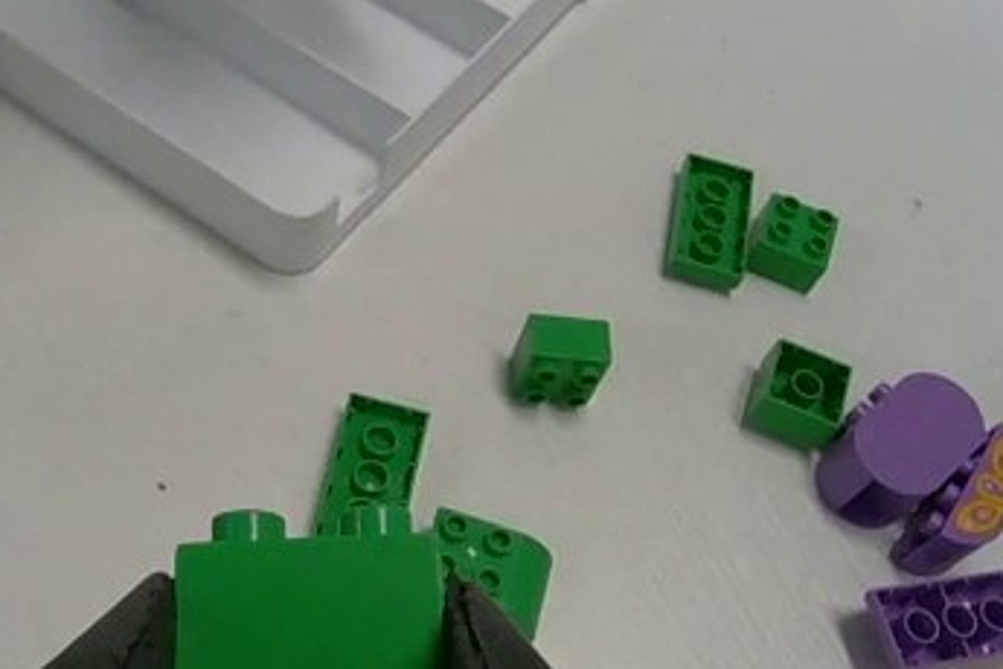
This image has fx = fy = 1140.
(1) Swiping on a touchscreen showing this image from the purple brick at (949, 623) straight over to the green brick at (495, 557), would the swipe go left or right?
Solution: Left.
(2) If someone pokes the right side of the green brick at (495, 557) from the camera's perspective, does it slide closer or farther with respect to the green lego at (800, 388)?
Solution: Farther.
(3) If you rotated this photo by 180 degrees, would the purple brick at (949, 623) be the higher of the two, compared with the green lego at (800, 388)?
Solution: Yes.
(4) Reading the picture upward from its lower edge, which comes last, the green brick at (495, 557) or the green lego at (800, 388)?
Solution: The green lego.
